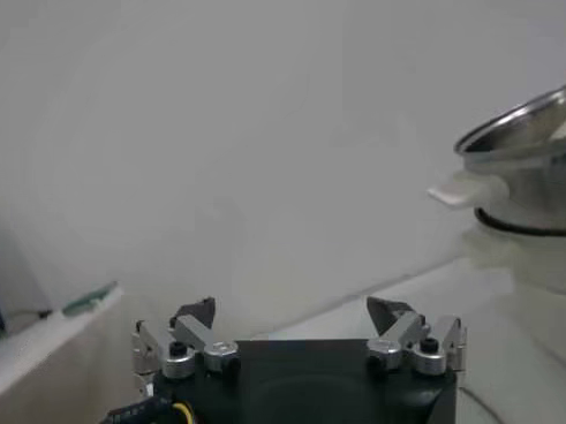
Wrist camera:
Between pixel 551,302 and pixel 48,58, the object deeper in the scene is pixel 48,58.
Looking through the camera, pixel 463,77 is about 61 cm away.
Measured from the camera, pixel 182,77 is 64 cm away.
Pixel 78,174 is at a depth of 68 cm.
